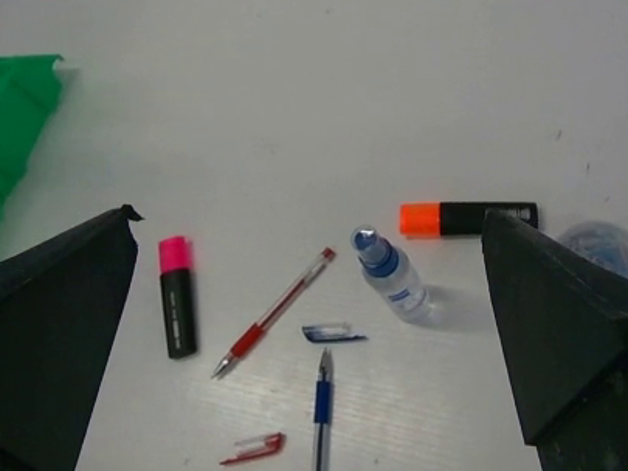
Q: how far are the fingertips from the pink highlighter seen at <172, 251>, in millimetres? That's about 416 mm.
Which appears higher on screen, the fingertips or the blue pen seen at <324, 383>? In the photo, the fingertips appear higher than the blue pen seen at <324, 383>.
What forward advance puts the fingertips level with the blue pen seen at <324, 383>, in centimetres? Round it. The blue pen seen at <324, 383>: 7 cm.
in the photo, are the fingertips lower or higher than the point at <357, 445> The fingertips are higher in the photo.
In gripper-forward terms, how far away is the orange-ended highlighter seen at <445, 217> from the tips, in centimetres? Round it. Close to 18 cm.
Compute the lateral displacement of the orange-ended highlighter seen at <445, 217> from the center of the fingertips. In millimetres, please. Just about 94 mm to the right.
